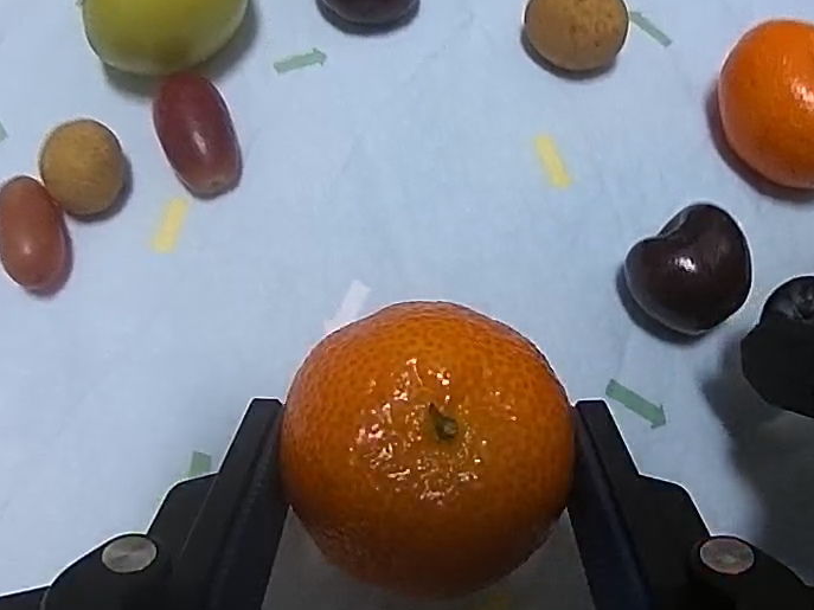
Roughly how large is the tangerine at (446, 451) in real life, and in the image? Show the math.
Actual size ≈ 4.3 cm
Edge pixels: (283, 432), (571, 466)
Size in pixels = √((571 − 283)² + (466 − 432)²) = 290 px
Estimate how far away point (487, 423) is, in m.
0.100
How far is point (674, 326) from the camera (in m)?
0.157
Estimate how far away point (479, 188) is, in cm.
18.0
